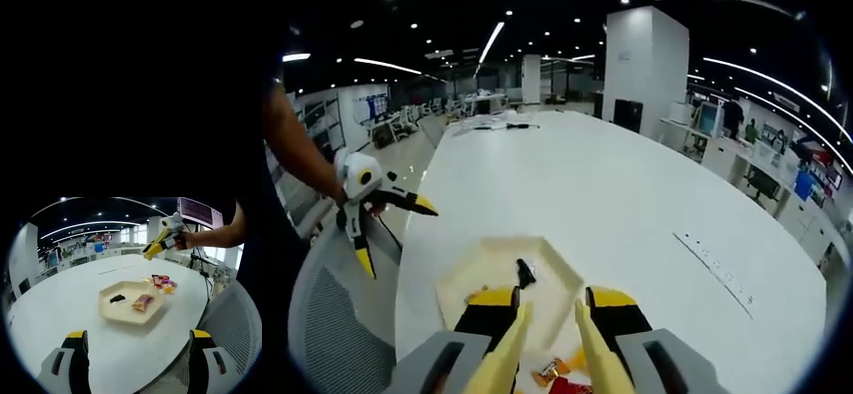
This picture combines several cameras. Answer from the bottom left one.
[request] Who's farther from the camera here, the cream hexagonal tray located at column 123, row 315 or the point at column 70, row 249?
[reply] point at column 70, row 249
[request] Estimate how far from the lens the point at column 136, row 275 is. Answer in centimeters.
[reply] 49.8
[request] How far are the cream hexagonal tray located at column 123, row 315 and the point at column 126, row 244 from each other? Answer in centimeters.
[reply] 476.4
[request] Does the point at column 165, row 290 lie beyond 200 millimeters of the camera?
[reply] Yes.
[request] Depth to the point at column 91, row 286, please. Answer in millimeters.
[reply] 385
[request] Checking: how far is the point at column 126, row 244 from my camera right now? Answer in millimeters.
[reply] 4094
